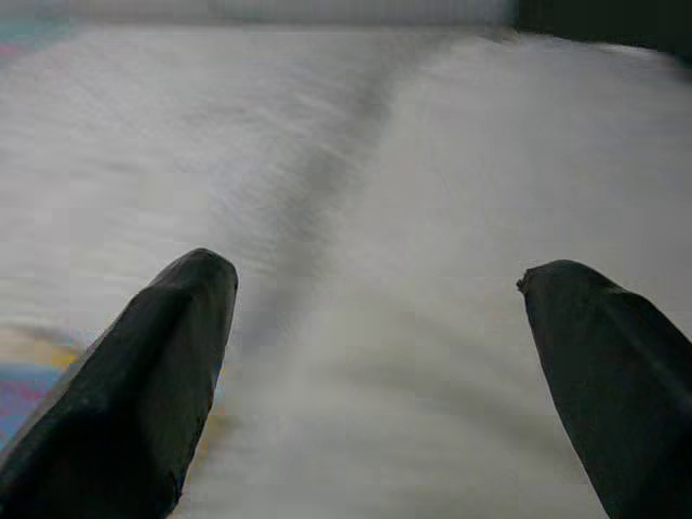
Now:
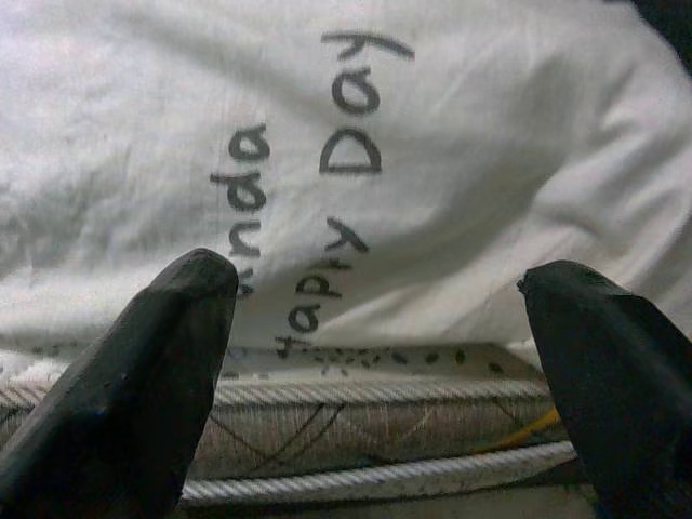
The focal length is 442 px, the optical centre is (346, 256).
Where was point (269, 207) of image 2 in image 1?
out of view
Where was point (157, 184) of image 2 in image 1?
out of view
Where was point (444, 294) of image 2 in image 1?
out of view
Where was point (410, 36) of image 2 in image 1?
out of view
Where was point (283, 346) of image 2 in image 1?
out of view
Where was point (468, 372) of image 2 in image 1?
out of view
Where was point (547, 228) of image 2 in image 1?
out of view
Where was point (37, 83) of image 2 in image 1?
out of view
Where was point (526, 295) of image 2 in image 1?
on the gripper
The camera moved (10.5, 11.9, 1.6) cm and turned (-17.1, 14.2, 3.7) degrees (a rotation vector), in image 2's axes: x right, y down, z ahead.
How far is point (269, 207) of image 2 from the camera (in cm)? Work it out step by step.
Same point in image 1: out of view, so can't triangulate
Estimated depth ≈ 17.2 cm
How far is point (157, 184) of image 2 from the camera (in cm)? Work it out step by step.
Same point in image 1: out of view, so can't triangulate
Estimated depth ≈ 17.2 cm
